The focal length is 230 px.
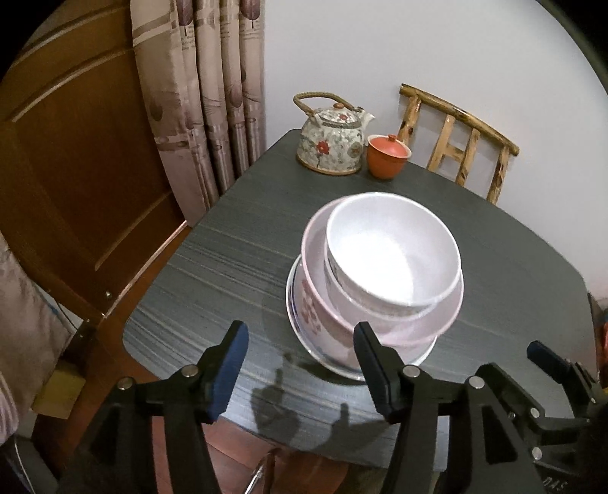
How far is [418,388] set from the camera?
64 mm

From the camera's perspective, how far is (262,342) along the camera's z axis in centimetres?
23.6

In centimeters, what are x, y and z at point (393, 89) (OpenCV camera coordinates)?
(27.3, -50.6, 50.3)

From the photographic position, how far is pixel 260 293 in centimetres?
26.8

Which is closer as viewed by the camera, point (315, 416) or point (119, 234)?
point (315, 416)

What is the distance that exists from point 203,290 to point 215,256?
5.2 centimetres

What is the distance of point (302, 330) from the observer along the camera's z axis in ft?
0.681

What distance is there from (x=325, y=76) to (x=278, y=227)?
23.48 inches

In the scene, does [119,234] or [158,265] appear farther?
[158,265]

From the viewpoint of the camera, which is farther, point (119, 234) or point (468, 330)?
point (119, 234)

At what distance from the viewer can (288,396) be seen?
0.206 metres

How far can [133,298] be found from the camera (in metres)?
0.766

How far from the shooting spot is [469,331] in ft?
0.834

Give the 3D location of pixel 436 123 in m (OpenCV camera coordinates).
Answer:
(0.408, -0.417, 0.518)

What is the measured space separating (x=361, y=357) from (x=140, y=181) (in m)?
0.863

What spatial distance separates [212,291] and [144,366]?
0.125 meters

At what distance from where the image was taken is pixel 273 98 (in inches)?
27.35

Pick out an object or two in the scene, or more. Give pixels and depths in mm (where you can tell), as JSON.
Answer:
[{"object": "orange lidded cup", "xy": [388, 156], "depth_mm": 359}, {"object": "pink-rimmed flowered bowl", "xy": [323, 308]}, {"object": "dark table", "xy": [236, 266], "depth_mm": 286}, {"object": "white bowl", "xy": [391, 247], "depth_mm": 215}, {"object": "wooden door", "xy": [76, 171]}, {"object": "white plate", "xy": [304, 334], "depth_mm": 205}]
